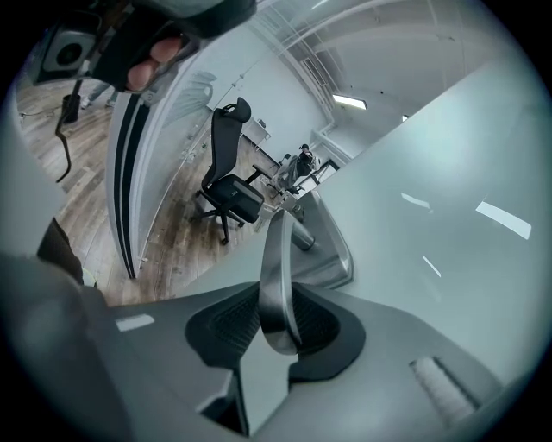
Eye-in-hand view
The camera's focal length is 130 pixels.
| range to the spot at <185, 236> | 0.97 m |
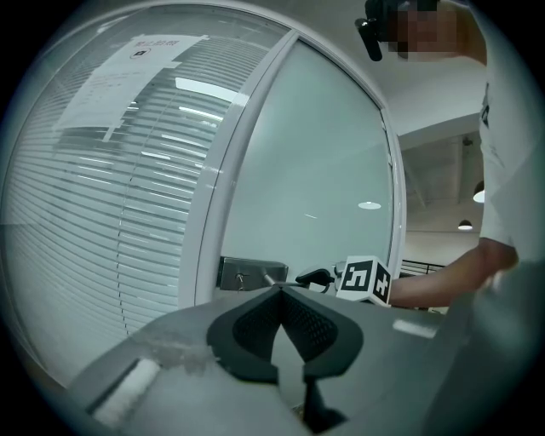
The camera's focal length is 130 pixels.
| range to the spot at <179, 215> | 0.19 m |
